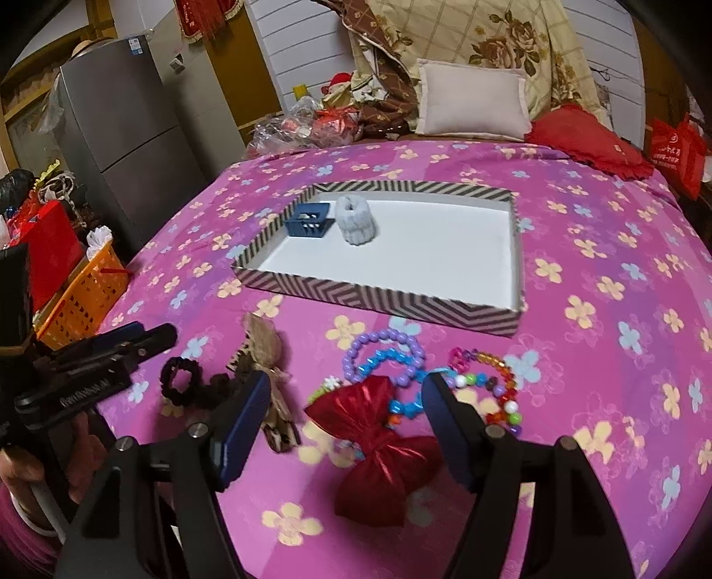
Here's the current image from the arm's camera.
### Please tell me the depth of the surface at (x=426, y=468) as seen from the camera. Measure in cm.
15

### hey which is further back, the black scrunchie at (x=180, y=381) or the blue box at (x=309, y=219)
blue box

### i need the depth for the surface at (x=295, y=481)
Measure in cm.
18

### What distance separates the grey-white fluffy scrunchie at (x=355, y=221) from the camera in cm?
32

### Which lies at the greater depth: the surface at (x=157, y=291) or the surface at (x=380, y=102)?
surface at (x=380, y=102)

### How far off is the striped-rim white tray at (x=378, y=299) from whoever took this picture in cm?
25

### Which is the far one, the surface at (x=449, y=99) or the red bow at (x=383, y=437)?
surface at (x=449, y=99)

